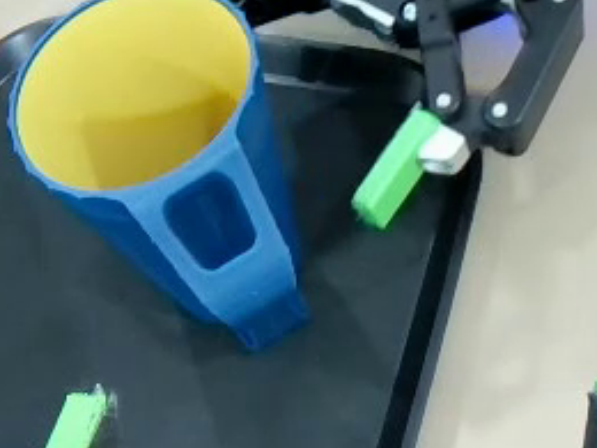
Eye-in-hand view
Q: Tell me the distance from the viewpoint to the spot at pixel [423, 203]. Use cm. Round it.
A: 33 centimeters
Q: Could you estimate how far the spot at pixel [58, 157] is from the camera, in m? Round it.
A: 0.25 meters
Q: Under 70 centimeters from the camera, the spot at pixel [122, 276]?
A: Yes
